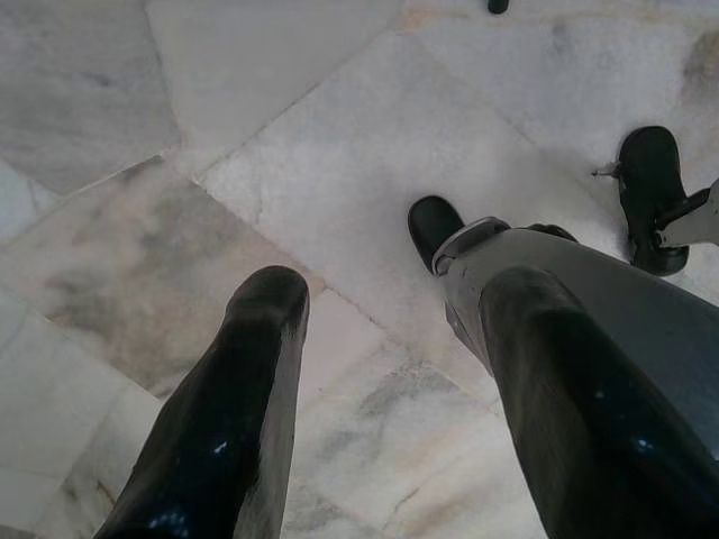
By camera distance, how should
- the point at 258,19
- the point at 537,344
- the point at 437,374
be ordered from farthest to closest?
the point at 437,374 > the point at 258,19 > the point at 537,344

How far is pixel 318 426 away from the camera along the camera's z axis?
0.66m

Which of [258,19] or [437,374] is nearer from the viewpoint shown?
[258,19]

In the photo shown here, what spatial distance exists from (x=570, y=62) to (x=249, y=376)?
0.61 metres

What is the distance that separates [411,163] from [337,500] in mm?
511

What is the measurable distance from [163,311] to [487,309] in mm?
603

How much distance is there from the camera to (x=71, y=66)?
0.55 m

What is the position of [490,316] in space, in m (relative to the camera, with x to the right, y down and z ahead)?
(0.029, 0.010, 0.099)

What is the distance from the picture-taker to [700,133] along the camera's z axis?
55.5cm

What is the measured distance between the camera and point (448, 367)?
24.54 inches

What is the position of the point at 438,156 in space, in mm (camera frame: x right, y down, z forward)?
(101, -143, 570)

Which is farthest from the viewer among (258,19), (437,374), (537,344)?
(437,374)

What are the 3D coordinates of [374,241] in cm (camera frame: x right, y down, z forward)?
(2.1, -3.7, 59.5)

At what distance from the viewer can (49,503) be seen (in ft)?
2.43

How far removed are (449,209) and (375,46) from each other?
216mm

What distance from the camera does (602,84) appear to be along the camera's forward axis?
54.7cm

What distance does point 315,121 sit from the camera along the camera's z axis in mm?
562

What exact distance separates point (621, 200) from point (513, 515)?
1.579 feet

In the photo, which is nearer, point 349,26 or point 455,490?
point 349,26

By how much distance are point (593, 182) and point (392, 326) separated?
12.51 inches

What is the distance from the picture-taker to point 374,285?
0.61 meters

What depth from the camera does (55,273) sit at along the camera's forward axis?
62.3 centimetres

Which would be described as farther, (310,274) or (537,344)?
(310,274)
